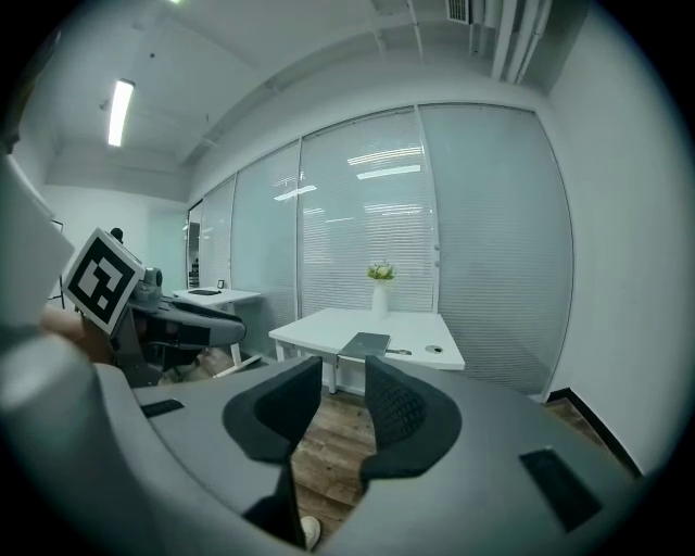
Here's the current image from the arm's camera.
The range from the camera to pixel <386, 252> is 1.08 m.
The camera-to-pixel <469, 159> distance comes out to 0.83 m.
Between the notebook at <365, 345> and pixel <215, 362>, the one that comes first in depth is the notebook at <365, 345>.
